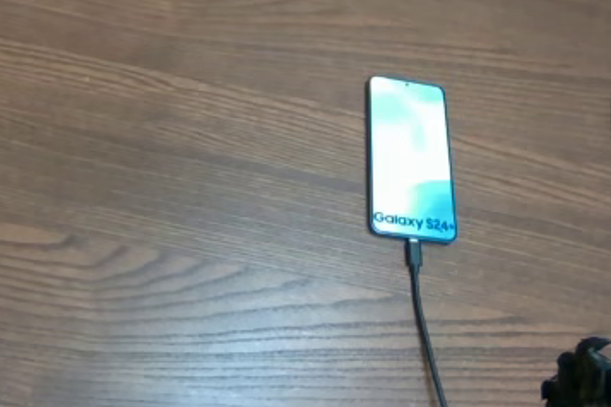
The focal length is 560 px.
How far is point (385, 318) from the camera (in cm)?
43.0
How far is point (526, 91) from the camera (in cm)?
55.6
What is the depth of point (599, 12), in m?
0.628
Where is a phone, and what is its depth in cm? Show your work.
Pixel: (411, 185)
Endpoints: (368, 159), (449, 159)
Size in the image = 449 − 368 = 81 px
True size ≈ 7.5 cm
Depth = focal length × true size ÷ size in the image = 560 × 7.5 ÷ 81 = 51.9 cm
